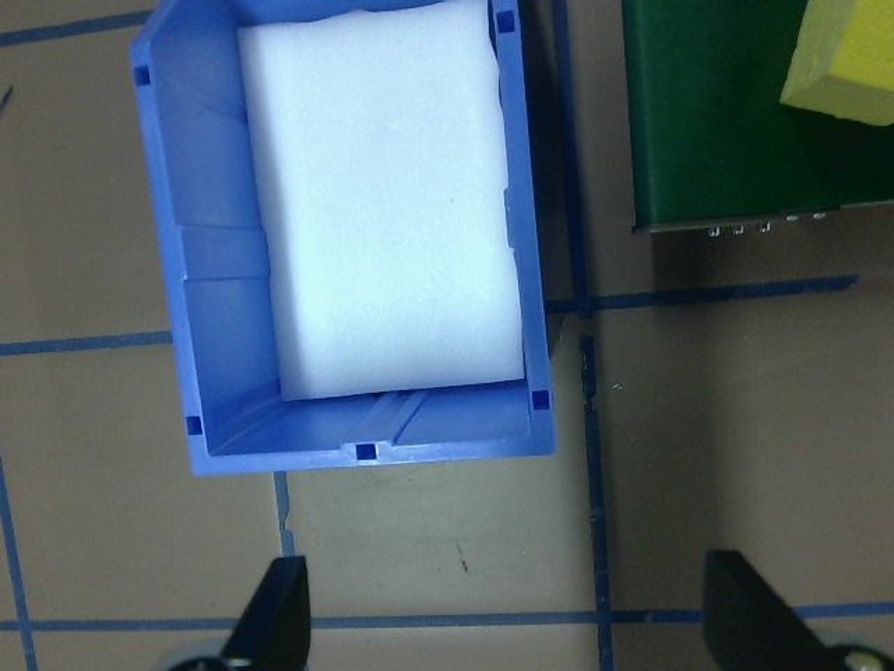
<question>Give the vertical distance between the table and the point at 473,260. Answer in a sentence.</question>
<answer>The point at 473,260 is 3.1 cm above the table.</answer>
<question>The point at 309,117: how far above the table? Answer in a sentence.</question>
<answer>Measured up from the table, the point at 309,117 is at 3.1 cm.</answer>
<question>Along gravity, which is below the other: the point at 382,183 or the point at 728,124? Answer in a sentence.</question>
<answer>Of the point at 382,183 and the point at 728,124, the point at 382,183 is lower.</answer>
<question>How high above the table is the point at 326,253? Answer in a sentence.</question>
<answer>Measured up from the table, the point at 326,253 is at 3.2 cm.</answer>
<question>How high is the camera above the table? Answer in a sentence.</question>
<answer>The camera is 46.6 cm above the table.</answer>
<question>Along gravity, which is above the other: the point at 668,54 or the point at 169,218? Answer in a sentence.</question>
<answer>Of the point at 668,54 and the point at 169,218, the point at 169,218 is higher.</answer>
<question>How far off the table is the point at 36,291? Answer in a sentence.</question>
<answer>Relative to the table, the height of the point at 36,291 is 0.0 cm.</answer>
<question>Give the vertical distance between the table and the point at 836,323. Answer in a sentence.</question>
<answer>The point at 836,323 is 0.0 cm above the table.</answer>
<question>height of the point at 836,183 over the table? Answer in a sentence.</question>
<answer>Measured up from the table, the point at 836,183 is at 7.1 cm.</answer>
